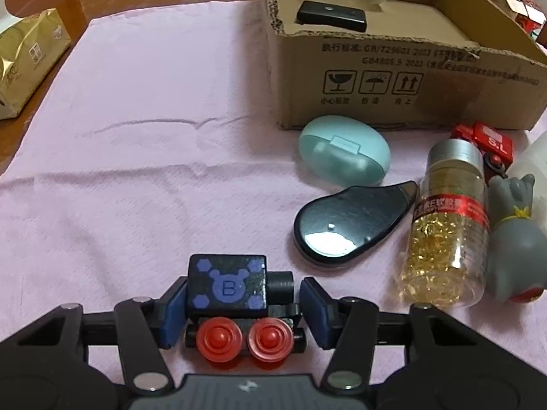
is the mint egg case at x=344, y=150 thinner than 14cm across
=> Yes.
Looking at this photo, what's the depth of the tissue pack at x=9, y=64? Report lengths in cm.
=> The tissue pack at x=9, y=64 sits about 22.9cm away.
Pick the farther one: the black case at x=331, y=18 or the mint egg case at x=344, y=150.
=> That's the black case.
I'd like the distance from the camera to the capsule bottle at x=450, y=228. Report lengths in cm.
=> 13.5cm, roughly.
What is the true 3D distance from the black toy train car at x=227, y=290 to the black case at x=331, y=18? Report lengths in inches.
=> Roughly 10.5in in a straight line.
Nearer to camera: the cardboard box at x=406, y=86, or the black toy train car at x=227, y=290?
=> I'd say the black toy train car.
